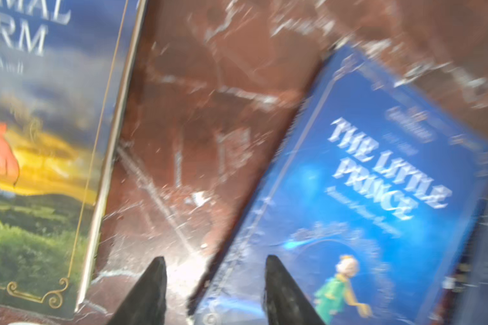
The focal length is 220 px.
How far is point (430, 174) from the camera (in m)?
0.158
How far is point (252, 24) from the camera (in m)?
0.152
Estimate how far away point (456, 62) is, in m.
0.173
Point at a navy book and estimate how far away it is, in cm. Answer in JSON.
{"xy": [380, 174], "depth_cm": 15.5}
